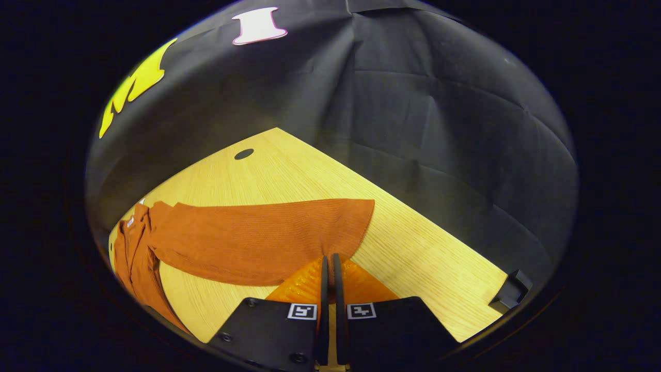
- spatial distance the surface at (337, 128) to the table at pixel (413, 248): 24.8 in
- distant one of the surface at (337, 128), the surface at (234, 288): The surface at (337, 128)
- lens-to-table at pixel (413, 248) distance: 5.9 in
- the surface at (438, 184) distance to camera: 20.0 in
